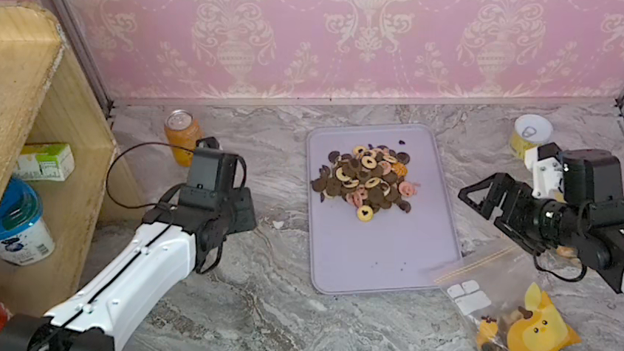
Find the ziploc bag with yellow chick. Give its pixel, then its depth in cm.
(515, 341), 83.9 cm
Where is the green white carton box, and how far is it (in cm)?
(50, 162), 79.5 cm
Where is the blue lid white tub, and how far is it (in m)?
(17, 236), 0.686 m
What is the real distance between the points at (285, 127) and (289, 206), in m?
0.206
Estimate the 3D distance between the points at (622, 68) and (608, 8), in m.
0.178
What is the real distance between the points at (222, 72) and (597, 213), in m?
0.824
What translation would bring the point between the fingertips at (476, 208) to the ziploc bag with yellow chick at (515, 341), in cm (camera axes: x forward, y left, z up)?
-0.2, -5.9, -20.3
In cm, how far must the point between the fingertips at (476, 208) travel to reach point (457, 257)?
16.5
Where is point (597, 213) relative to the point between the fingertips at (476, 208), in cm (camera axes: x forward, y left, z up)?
-19.6, -9.2, 1.2
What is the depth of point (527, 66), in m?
1.191
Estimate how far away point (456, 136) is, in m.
1.173
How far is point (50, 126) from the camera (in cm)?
83.4
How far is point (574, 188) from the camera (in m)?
0.667
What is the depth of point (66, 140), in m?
0.855
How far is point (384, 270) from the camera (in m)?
0.968
